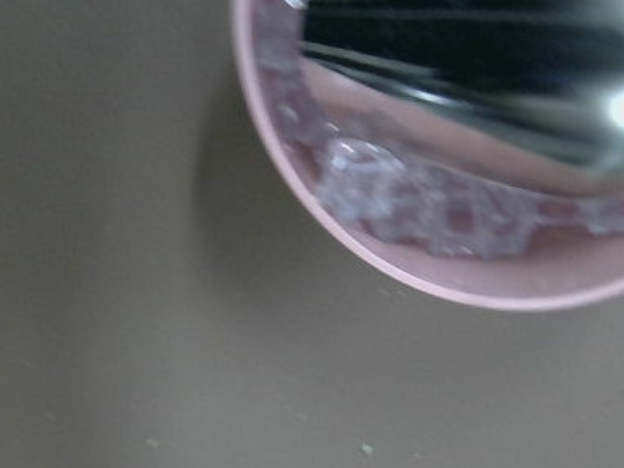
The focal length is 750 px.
Could you check if point (449, 174) is closer to the camera than 100 mm? Reply YES or NO. NO
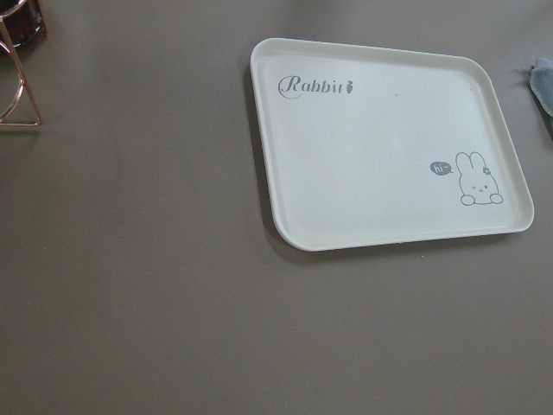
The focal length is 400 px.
Could you check if the cream tray near (380, 156) is closer to the camera than 800 mm? Reply YES or NO. YES
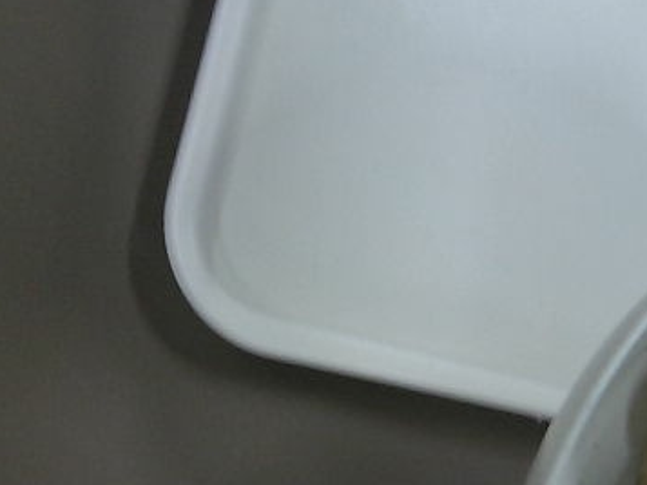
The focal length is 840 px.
Could you check if the tray near (571, 143) is closer to the camera than 700 mm? Reply YES or NO. YES
